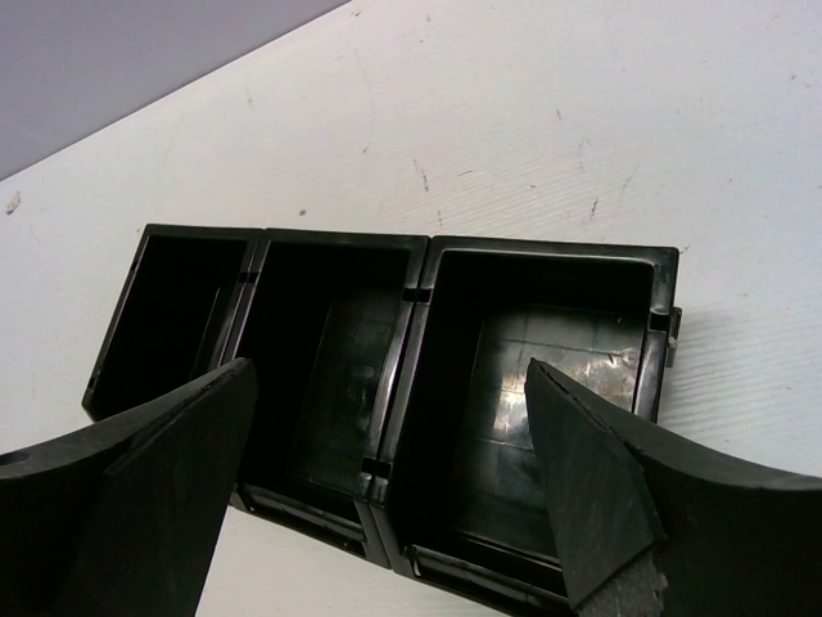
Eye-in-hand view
The depth of the long black plastic tray at (389,450) is 25 centimeters.
